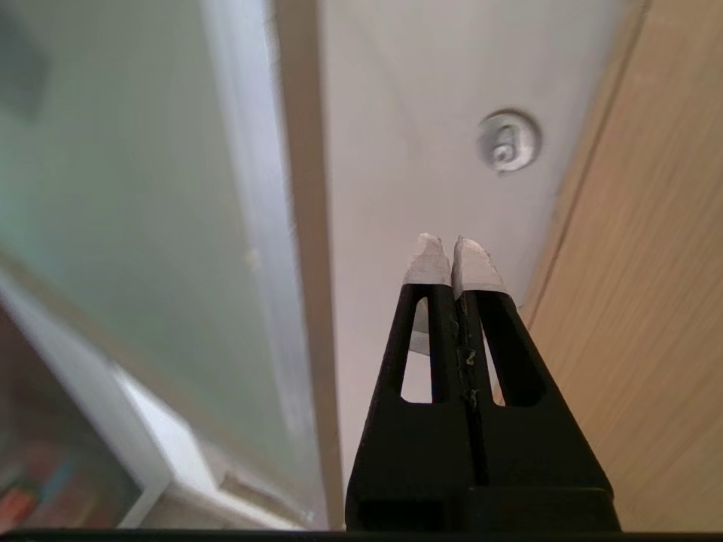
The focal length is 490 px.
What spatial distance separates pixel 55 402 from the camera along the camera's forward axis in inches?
33.28

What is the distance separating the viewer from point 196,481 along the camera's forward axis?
119.3cm

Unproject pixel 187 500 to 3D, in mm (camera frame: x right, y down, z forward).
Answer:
(-440, 589, 1289)

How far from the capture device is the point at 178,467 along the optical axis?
1.17 meters

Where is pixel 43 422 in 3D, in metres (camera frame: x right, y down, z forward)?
(-0.511, 0.246, 0.836)

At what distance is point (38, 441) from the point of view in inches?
32.90

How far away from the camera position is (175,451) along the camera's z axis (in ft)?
3.64

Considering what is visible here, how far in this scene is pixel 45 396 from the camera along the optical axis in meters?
0.82

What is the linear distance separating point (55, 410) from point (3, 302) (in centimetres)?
22.8

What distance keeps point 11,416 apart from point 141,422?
280 millimetres

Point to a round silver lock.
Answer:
[510,140]

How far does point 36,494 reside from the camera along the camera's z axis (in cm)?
86.1

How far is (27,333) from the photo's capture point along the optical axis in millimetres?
762
